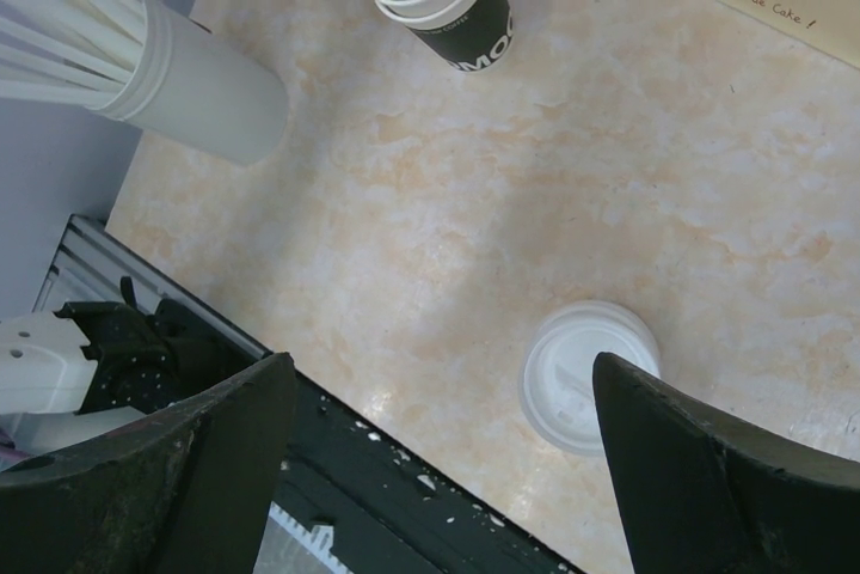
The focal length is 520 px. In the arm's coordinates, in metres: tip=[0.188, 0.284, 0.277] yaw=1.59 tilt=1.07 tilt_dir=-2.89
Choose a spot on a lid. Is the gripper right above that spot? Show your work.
Lid: pixel (593, 328)
Spot straight below the gripper: (577, 367)
Offset right in the image ≈ 0.012 m
Offset up in the image ≈ 0.026 m
Image right, in the arm's axes = (cos(yaw), sin(yaw)) = (cos(1.59), sin(1.59)) = (-0.019, 1.000)
Image up, in the arm's axes = (-sin(yaw), cos(yaw)) = (-1.000, -0.019)
Move = offset right × image right + offset up × image up = 0.012 × (-0.019, 1.000) + 0.026 × (-1.000, -0.019) = (-0.026, 0.012) m
Target = tip + move = (0.188, 0.284) + (-0.026, 0.012) = (0.162, 0.296) m
Length of the move = √((-0.026)² + 0.012²) = 0.029 m
Lined up (within 0.02 m)? 0.029 ≥ 0.02, so no
